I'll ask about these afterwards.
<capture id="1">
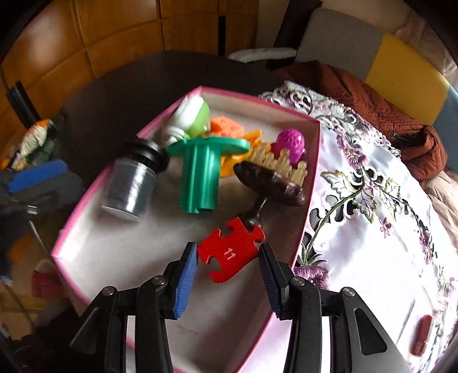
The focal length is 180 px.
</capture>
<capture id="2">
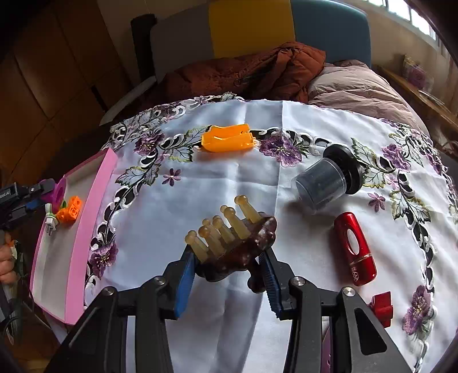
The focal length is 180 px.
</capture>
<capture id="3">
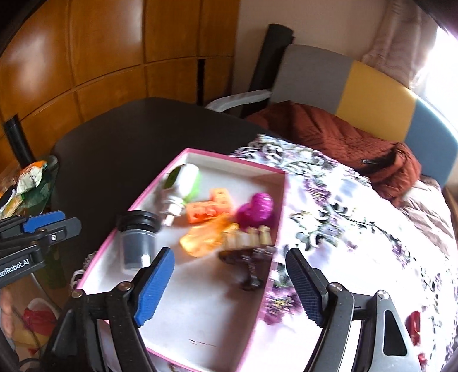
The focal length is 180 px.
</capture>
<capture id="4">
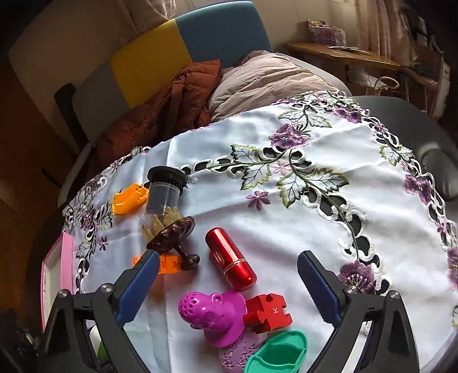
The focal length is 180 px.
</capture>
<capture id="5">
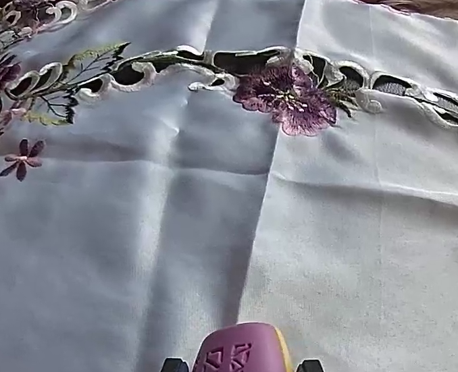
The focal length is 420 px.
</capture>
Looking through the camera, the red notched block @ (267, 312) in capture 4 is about 4 inches away.
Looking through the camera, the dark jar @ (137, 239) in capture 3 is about 7 inches away.
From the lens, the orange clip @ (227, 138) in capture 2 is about 8 inches away.
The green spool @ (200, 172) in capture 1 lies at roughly 5 inches from the camera.
